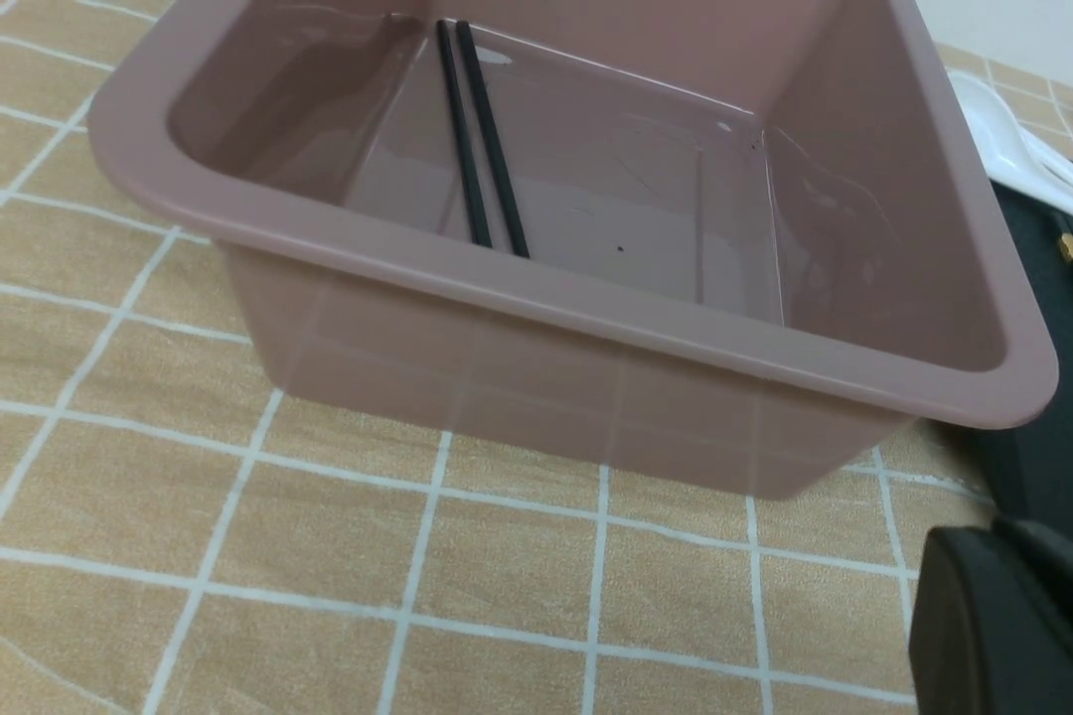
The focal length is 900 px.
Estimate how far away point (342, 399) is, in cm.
24.8
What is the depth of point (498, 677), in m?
0.22
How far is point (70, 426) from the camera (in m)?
0.23
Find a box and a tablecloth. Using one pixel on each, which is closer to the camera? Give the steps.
Box: at (596, 299), depth ≈ 18.4 cm
Tablecloth: at (328, 556), depth ≈ 22.4 cm
Compare the depths: 18.4 < 22.4
Answer: box
